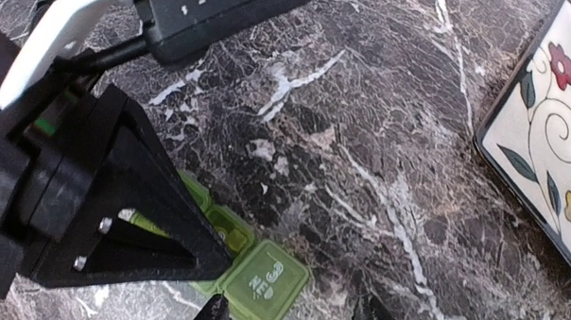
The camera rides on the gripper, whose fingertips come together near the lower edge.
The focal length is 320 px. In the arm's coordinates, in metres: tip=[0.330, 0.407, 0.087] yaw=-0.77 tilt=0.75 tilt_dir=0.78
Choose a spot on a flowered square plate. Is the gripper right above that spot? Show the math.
Flowered square plate: at (536, 140)
Where the gripper would land: (293, 292)
Offset right in the image ≈ 0.163 m
Offset up in the image ≈ 0.077 m
Image right, in the arm's axes = (cos(yaw), sin(yaw)) = (cos(-0.77), sin(-0.77)) = (0.718, -0.696)
Image up, in the arm's axes = (-sin(yaw), cos(yaw)) = (0.696, 0.718)
Move = offset right * image right + offset up * image up = 0.163 * (0.718, -0.696) + 0.077 * (0.696, 0.718) = (0.171, -0.058) m
Goal = tip + move = (0.330, 0.407) + (0.171, -0.058) = (0.501, 0.349) m
Length of the move = sqrt(0.171^2 + (-0.058)^2) = 0.181 m
Lined up (within 0.02 m)? 0.181 >= 0.02, so no
